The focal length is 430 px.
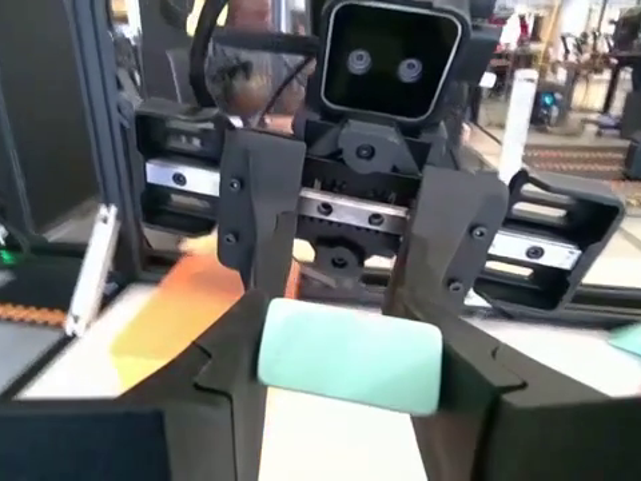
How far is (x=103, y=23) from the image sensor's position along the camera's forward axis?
0.436 metres

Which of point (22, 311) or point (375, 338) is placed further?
point (22, 311)

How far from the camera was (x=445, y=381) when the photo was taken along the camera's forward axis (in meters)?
0.076

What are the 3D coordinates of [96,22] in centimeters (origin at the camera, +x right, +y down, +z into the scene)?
(-23.5, -23.0, 43.6)

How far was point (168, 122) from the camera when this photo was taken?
16.1 centimetres

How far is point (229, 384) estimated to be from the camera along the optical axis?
0.062m

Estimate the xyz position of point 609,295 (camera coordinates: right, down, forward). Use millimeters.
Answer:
(324, 62, 516)

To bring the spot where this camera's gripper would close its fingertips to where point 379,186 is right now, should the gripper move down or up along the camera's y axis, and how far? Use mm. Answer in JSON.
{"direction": "up", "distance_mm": 39}

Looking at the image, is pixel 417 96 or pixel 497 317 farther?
pixel 497 317

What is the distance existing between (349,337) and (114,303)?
0.479 meters

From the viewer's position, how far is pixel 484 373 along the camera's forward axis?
0.222 ft

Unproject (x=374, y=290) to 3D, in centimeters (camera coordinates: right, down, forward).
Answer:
(6.0, 5.7, 50.0)

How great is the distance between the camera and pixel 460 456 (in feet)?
0.234

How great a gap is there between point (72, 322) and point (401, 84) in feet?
1.408

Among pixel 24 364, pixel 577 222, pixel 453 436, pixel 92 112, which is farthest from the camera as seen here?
pixel 92 112

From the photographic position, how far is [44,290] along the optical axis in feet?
1.655

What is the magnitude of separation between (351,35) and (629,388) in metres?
0.410

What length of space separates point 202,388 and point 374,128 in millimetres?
124

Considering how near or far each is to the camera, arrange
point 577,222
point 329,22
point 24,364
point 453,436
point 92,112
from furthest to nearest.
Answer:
point 92,112 > point 24,364 > point 577,222 > point 329,22 > point 453,436

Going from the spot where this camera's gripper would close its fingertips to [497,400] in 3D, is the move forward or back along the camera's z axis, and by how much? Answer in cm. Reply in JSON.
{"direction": "back", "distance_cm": 4.8}

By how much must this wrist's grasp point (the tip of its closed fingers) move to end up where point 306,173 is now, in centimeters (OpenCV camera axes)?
(-0.7, -4.5, 6.1)

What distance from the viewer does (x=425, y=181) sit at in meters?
0.151

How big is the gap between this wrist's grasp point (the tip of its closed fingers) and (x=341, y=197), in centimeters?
7.2

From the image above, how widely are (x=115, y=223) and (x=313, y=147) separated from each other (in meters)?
0.398

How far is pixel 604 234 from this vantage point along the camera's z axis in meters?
0.169

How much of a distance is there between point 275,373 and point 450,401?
0.030 meters

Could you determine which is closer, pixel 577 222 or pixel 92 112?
pixel 577 222
